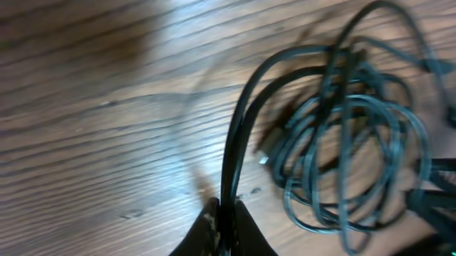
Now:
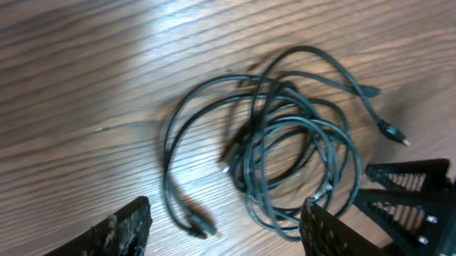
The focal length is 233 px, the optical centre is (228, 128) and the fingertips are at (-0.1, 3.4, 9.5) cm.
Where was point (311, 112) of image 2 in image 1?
[378, 90]
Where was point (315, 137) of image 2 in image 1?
[377, 121]
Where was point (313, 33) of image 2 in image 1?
out of view
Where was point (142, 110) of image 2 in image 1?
[163, 79]
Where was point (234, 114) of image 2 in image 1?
[282, 89]
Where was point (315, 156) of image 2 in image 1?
[367, 145]
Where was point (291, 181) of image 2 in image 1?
[333, 174]
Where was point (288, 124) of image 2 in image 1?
[350, 105]
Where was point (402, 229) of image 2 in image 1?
out of view
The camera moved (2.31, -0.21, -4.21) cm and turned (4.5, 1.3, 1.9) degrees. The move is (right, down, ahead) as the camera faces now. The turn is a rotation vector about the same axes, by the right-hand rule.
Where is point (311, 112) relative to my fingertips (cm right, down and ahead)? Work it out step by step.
Same point in image 1: (378, 90)
Lens distortion: small
Corrected for the turn = (378, 90) rotated by (-4.5, -1.3, -1.9) degrees = (368, 104)
Shift in x = 368 − 311 = 57 px
Pixels from centre = 368 − 228 = 140 px
Depth = (focal length × move right − pixels from centre × move ahead) / shift = (233 × 2.31 − 140 × (-4.21)) / 57 = (538.23 − (-589.4)) / 57 = 1127.63 / 57 = 19.8 cm
Right of the camera = (x − centre x) × depth / focal length = (311 − 228) × 19.8 / 233 = 7.1 cm
Down from the camera = (y − centre y) × depth / focal length = (112 − 128) × 19.8 / 233 = -1.4 cm
From the fingertips = (right, down, depth) − fingertips = (7.1, -1.4, 19.8) − (-0.1, 3.4, 9.5) = (7.2, -4.8, 10.3) cm
Between the fingers? no
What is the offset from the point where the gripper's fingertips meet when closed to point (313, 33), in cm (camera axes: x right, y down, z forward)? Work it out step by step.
Same point in image 1: out of view, so can't triangulate
Estimated depth ≈ 18.9 cm
Right of the camera ≈ 7.0 cm
Down from the camera ≈ -7.9 cm
From the fingertips = (right, down, depth) − fingertips = (7.0, -7.9, 18.9) − (-0.1, 3.4, 9.5) = (7.1, -11.3, 9.4) cm
Between the fingers? no
